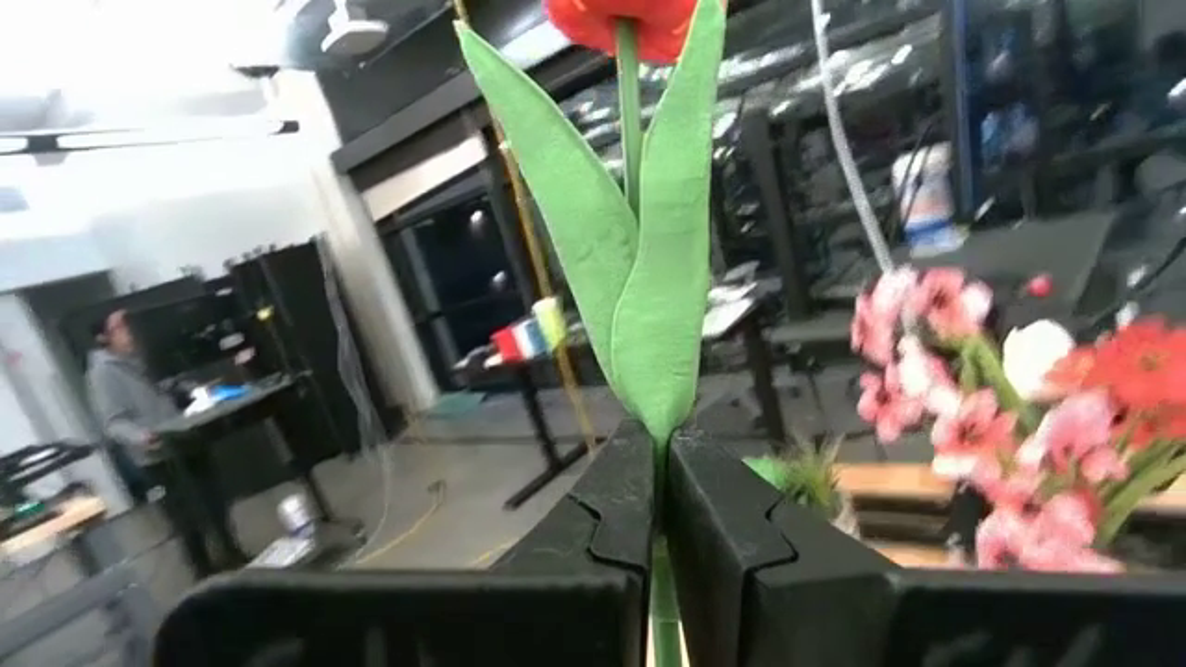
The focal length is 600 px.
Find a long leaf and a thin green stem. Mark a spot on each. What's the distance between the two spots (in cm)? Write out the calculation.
Long leaf: pixel (590, 221), depth ≈ 10.5 cm
Thin green stem: pixel (627, 30), depth ≈ 11.8 cm
Offset across the image ≈ 4.1 cm
Depth offset = 11.8 - 10.5 = 1.3 cm
Straight-line distance = sqrt(offset across the image^2 + depth offset^2) = sqrt(4.1^2 + 1.3^2) = 4.3 cm
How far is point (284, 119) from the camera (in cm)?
388.4
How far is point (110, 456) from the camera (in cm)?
297.5
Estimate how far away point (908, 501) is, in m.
0.716
